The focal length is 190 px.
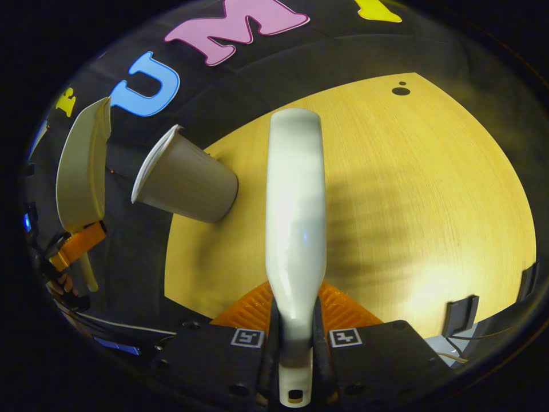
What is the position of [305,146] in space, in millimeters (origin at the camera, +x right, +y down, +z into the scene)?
(18, -40, 102)

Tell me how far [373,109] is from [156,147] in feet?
1.917

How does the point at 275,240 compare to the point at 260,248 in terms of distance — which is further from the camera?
the point at 260,248

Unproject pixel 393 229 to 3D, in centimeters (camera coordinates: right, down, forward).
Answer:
(19.7, 4.3, 25.4)

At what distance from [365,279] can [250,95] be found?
2.261 feet

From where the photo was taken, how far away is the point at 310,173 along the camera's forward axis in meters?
0.100

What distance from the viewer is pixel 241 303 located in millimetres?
99

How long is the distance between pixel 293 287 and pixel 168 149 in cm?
39.3

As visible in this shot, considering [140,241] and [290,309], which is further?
[140,241]

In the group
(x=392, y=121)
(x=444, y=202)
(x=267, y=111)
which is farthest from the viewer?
(x=267, y=111)

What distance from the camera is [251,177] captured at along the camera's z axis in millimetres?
514

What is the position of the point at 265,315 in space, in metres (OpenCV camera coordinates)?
(-0.007, 0.071, 0.087)

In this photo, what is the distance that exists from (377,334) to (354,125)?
0.460 metres

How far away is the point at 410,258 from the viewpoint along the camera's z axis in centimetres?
21.9

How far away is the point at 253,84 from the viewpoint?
18.84 inches

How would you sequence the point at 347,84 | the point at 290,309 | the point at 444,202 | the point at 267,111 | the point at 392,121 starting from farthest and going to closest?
the point at 267,111, the point at 347,84, the point at 392,121, the point at 444,202, the point at 290,309

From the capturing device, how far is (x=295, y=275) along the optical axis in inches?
3.63

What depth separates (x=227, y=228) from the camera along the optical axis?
1.619 ft

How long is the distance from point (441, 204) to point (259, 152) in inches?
19.57

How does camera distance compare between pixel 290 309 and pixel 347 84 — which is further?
pixel 347 84

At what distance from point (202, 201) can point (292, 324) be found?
0.421 m

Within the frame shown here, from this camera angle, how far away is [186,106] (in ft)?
1.753

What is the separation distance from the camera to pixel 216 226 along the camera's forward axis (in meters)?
0.527
